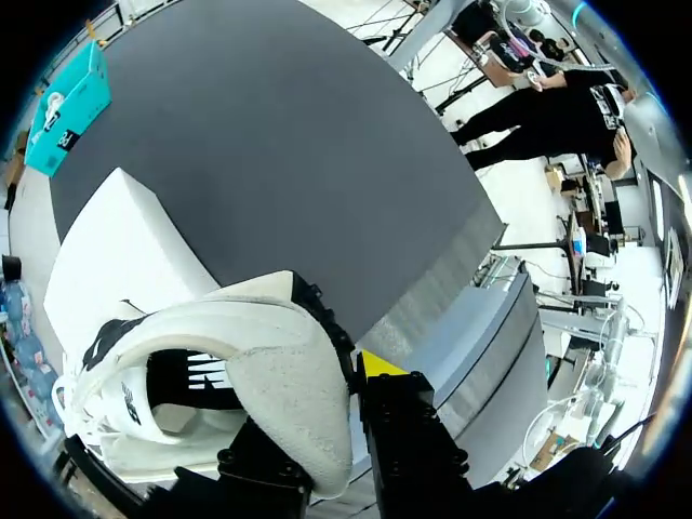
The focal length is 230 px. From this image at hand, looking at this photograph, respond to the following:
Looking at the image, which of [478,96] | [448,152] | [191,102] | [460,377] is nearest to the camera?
[191,102]

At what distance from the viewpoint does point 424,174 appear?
1.603ft

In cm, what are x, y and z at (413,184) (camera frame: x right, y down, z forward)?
(15.8, -18.3, 47.8)

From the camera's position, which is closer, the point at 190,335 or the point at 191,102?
the point at 190,335

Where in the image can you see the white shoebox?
(120, 249)

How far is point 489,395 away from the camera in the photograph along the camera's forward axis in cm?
61.0

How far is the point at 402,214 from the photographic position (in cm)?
46.8

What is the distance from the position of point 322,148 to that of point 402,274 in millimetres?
305

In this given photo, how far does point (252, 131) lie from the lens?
0.367 meters

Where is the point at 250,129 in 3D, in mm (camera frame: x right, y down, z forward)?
(-184, -268, 365)

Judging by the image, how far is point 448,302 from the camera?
0.514 m

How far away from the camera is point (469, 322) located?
2.409 ft

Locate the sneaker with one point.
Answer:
[217, 369]

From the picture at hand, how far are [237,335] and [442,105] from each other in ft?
5.503

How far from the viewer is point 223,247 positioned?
358 millimetres

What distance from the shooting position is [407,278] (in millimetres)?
472

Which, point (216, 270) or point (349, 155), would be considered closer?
point (216, 270)

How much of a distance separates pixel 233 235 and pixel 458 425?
867 mm

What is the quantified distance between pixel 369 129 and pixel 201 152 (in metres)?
0.357
